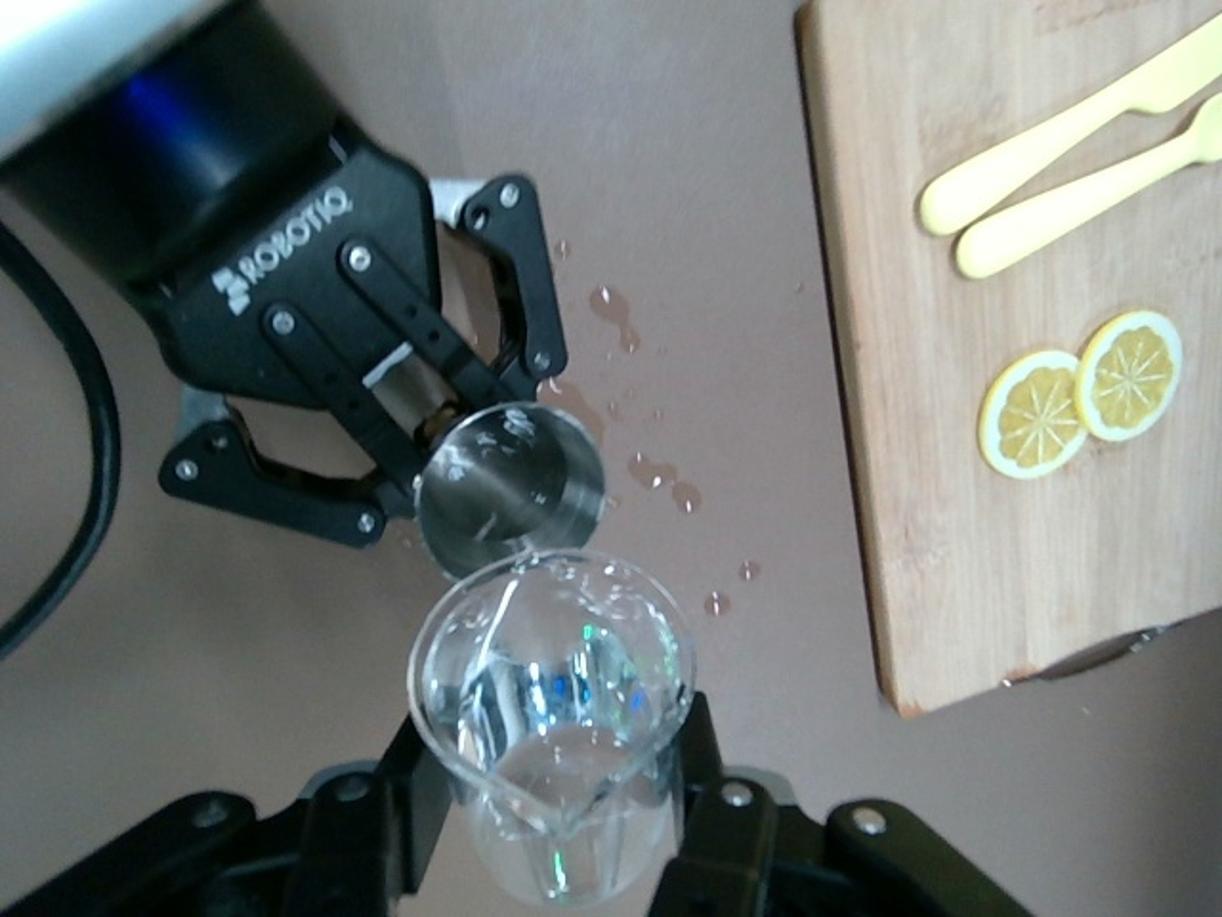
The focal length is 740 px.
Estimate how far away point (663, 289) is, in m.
0.293
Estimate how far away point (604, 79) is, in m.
0.263
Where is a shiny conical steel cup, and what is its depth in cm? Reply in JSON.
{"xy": [510, 486], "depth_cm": 16.8}
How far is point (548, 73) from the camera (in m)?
0.259
